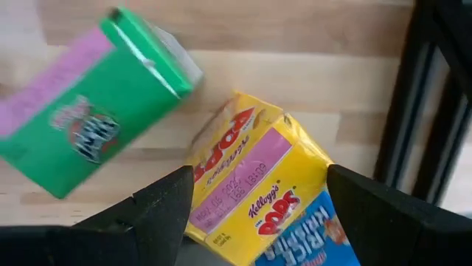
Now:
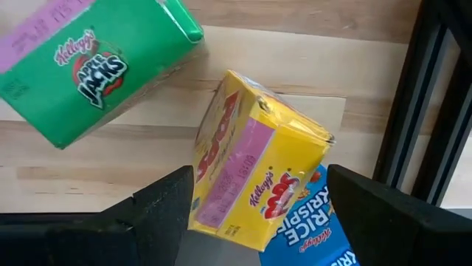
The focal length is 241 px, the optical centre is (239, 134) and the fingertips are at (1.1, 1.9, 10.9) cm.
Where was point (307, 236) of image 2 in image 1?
[304, 260]
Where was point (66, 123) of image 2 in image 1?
[64, 178]
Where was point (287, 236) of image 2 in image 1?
[284, 259]
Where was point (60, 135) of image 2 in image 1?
[58, 188]
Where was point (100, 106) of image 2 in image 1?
[96, 162]
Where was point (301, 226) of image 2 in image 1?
[298, 248]
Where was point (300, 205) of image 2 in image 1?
[296, 225]
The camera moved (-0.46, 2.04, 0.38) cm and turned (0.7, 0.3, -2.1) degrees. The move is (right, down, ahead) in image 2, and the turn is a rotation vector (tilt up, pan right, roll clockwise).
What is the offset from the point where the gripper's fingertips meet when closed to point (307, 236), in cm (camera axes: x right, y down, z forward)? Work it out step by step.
Match in image 1: (304, 260)
Lens distortion: small
With the camera's turn undone = (304, 260) rotated by (-0.7, -0.3, 2.1) degrees = (298, 266)
Parallax in y = 266 - 236 = 30 px
Pixels from centre = 266 - 134 = 132 px
Depth = (focal length * move down - pixels from centre * move ahead) / parallax = (241 * 2.04 - 132 * 0.38) / 30 = (491.64 - 50.16) / 30 = 441.48 / 30 = 14.7 cm
Right of the camera = (x - centre x) * depth / focal length = (307 - 239) * 14.7 / 241 = 4.1 cm
Down from the camera = (y - centre y) * depth / focal length = (236 - 134) * 14.7 / 241 = 6.2 cm
Offset = (right, down, depth) - fingertips = (4.1, 6.2, 14.7) - (1.1, 1.9, 10.9) = (3.0, 4.3, 3.8) cm
If I closed now, would that point be between the fingertips? no
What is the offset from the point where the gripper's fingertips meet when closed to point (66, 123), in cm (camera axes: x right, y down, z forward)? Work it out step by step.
Match in image 1: (64, 178)
Lens distortion: small
With the camera's turn undone = (64, 178) rotated by (-0.7, -0.3, 2.1) degrees = (60, 175)
Parallax in y = 175 - 123 = 52 px
Pixels from centre = 175 - 134 = 41 px
Depth = (focal length * move down - pixels from centre * move ahead) / parallax = (241 * 2.04 - 41 * 0.38) / 52 = (491.64 - 15.58) / 52 = 476.06 / 52 = 9.2 cm
Right of the camera = (x - centre x) * depth / focal length = (66 - 239) * 9.2 / 241 = -6.6 cm
Down from the camera = (y - centre y) * depth / focal length = (123 - 134) * 9.2 / 241 = -0.4 cm
Offset = (right, down, depth) - fingertips = (-6.6, -0.4, 9.2) - (1.1, 1.9, 10.9) = (-7.7, -2.3, -1.7) cm
If I closed now, would that point be between the fingertips? no
